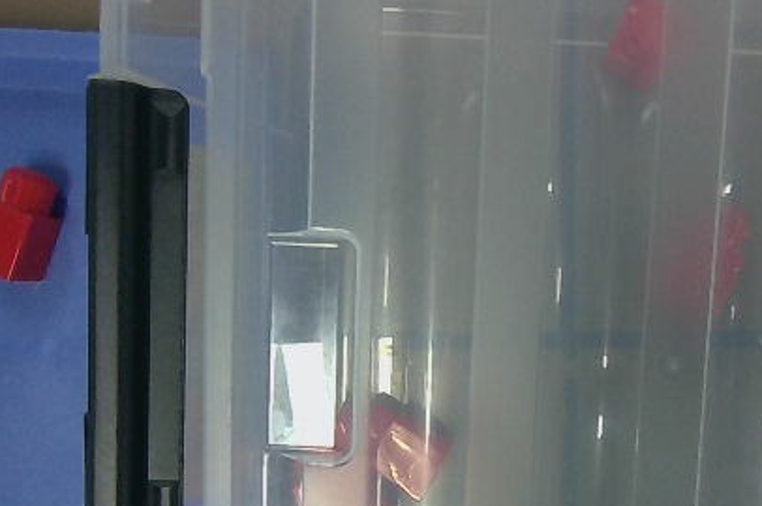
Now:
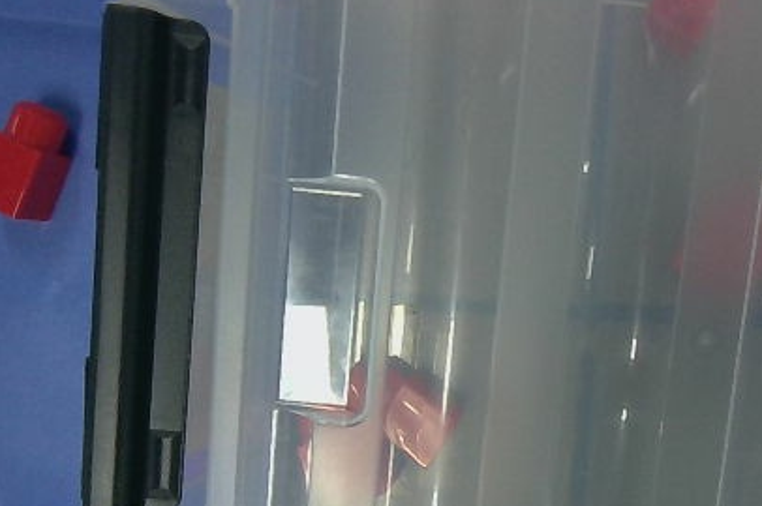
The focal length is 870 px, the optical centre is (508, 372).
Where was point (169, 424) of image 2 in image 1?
[167, 473]
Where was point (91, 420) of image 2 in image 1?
[91, 473]
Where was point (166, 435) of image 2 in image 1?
[164, 484]
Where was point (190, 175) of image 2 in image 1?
[174, 237]
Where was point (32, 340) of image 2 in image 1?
[29, 398]
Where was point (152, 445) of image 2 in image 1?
[152, 494]
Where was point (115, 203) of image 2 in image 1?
[105, 268]
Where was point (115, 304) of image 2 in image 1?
[110, 362]
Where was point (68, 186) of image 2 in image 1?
[57, 249]
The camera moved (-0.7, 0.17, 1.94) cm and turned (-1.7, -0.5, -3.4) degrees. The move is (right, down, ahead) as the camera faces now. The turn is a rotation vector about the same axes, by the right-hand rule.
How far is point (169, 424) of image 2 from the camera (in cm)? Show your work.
In image 1: (167, 473)
Lens distortion: small
Corrected for the turn = (167, 473) rotated by (1.7, 0.5, 3.4) degrees = (172, 427)
Shift in x = 172 − 169 = 3 px, too small to triangulate
Depth ≈ 31.0 cm
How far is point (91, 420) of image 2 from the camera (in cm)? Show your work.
In image 1: (91, 473)
Lens distortion: small
Corrected for the turn = (91, 473) rotated by (1.7, 0.5, 3.4) degrees = (97, 422)
Shift in x = 97 − 91 = 6 px, too small to triangulate
Depth ≈ 30.4 cm
